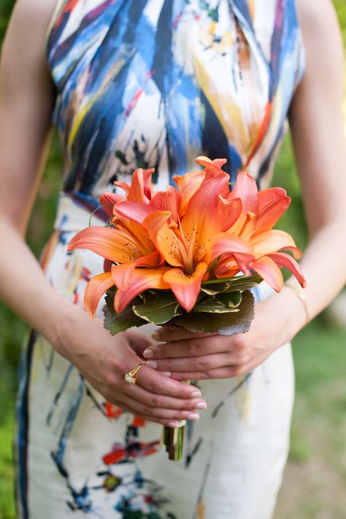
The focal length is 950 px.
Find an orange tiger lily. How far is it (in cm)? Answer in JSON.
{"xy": [188, 229], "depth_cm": 81.0}
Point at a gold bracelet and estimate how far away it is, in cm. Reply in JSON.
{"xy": [301, 297], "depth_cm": 96.9}
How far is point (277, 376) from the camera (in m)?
1.05
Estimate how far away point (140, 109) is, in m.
0.97
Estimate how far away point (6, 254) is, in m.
1.02
